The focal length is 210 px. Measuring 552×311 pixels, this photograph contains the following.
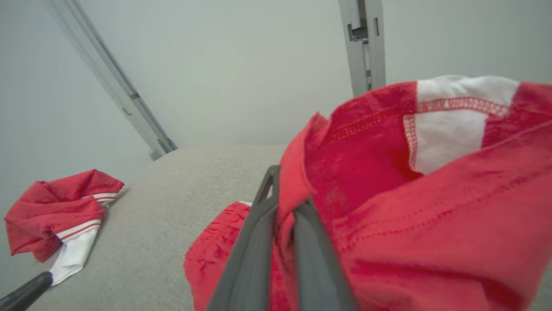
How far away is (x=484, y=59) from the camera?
15.26 inches

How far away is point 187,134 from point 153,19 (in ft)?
1.567

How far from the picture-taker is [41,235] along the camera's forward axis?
32.7 cm

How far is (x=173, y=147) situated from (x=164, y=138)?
61mm

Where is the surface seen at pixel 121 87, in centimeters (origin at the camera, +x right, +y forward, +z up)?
(-68.3, 91.8, 29.5)

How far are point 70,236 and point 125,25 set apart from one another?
759mm

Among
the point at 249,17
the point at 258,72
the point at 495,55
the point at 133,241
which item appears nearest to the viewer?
the point at 133,241

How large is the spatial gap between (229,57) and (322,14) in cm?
30.5

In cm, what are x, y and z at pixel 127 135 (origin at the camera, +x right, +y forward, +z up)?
(-65.7, 92.5, 8.3)

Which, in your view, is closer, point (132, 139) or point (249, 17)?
point (249, 17)

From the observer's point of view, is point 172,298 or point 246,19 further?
point 246,19

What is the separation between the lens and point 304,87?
59.9 centimetres

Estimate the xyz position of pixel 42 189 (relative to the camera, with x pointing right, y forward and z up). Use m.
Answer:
(-0.437, 0.375, -0.066)

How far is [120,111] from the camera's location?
90.3 cm

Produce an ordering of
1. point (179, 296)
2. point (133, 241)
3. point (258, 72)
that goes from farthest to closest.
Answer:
point (258, 72), point (133, 241), point (179, 296)

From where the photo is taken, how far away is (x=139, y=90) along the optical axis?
0.964 meters

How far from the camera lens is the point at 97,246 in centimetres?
33.4

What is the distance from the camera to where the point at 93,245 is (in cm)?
33.8

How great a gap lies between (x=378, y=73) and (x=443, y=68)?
0.126m

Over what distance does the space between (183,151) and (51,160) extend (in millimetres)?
579

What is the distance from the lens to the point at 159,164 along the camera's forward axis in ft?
1.730

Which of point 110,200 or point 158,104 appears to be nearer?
point 110,200

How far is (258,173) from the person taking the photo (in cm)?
34.2
